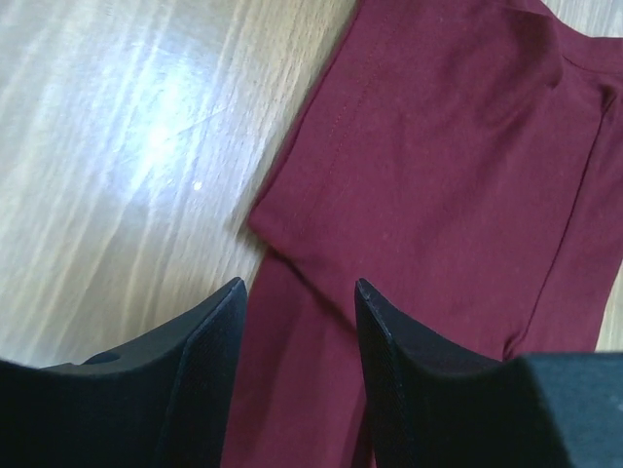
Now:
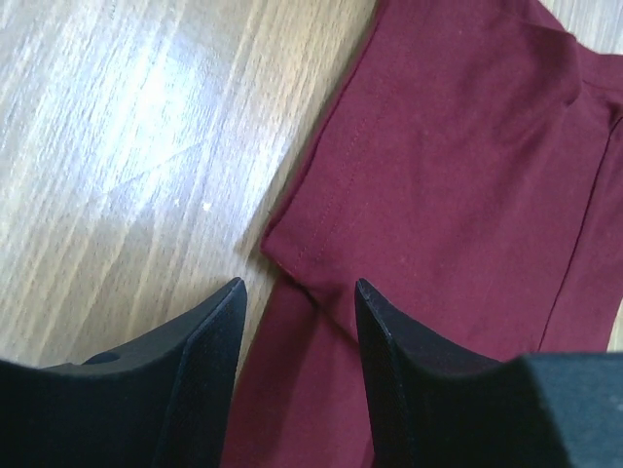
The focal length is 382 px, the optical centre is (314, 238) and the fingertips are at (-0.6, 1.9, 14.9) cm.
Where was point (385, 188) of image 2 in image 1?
[368, 168]
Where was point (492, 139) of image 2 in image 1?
[475, 122]
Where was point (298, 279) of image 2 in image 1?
[283, 252]
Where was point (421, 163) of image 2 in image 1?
[403, 144]
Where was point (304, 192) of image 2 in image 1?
[287, 171]
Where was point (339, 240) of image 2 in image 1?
[322, 216]
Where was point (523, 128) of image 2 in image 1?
[506, 110]
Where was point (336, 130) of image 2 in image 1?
[317, 113]
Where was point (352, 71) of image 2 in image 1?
[333, 58]
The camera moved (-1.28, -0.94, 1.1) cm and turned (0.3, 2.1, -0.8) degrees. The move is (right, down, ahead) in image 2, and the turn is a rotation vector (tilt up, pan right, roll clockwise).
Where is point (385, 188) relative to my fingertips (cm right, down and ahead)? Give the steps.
Same point in image 1: (368, 168)
Lens distortion: small
Without the rotation = (368, 168) rotated by (-0.3, -2.1, 0.8) degrees = (355, 171)
Shift in x = 355 − 385 = -30 px
Pixels from centre = 355 − 314 = 41 px
Depth = (focal length × move right − pixels from centre × move ahead) / shift = (382 × (-1.28) − 41 × 1.1) / (-30) = (-488.96 − 45.1) / (-30) = -534.06 / (-30) = 17.8 cm
Right of the camera = (x − centre x) × depth / focal length = (385 − 314) × 17.8 / 382 = 3.3 cm
Down from the camera = (y − centre y) × depth / focal length = (188 − 238) × 17.8 / 382 = -2.3 cm
Offset = (right, down, depth) − fingertips = (3.3, -2.3, 17.8) − (-0.6, 1.9, 14.9) = (3.9, -4.2, 2.9) cm
If I closed now, would that point be between the fingertips? no
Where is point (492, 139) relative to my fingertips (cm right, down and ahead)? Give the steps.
Same point in image 1: (475, 122)
Lens distortion: small
Without the rotation = (475, 122) rotated by (-0.3, -2.1, 0.8) degrees = (460, 128)
Shift in x = 460 − 492 = -32 px
Pixels from centre = 460 − 314 = 146 px
Depth = (focal length × move right − pixels from centre × move ahead) / shift = (382 × (-1.28) − 146 × 1.1) / (-32) = (-488.96 − 160.6) / (-32) = -649.56 / (-32) = 20.3 cm
Right of the camera = (x − centre x) × depth / focal length = (492 − 314) × 20.3 / 382 = 9.5 cm
Down from the camera = (y − centre y) × depth / focal length = (139 − 238) × 20.3 / 382 = -5.3 cm
Offset = (right, down, depth) − fingertips = (9.5, -5.3, 20.3) − (-0.6, 1.9, 14.9) = (10.1, -7.2, 5.4) cm
If I closed now, would that point be between the fingertips? no
